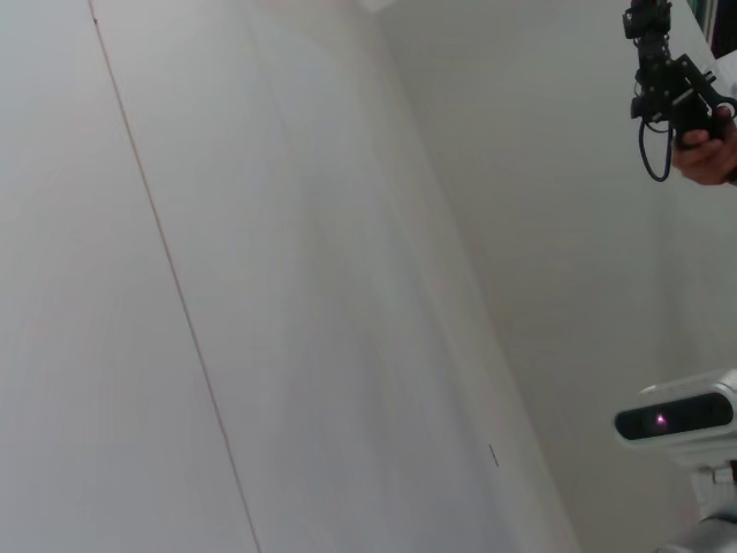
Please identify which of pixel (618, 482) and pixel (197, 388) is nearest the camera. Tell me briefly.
Going with pixel (197, 388).
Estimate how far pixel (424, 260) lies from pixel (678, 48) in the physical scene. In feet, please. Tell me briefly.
It comes to 2.5ft.
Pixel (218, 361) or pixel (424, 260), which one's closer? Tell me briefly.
I'd say pixel (218, 361).
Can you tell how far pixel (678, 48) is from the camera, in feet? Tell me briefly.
Roughly 5.1ft from the viewpoint.
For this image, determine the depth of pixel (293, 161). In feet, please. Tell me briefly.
Its depth is about 3.3ft.
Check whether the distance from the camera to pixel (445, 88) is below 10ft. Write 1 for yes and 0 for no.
1
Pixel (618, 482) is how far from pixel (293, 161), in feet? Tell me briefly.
Close to 3.4ft.
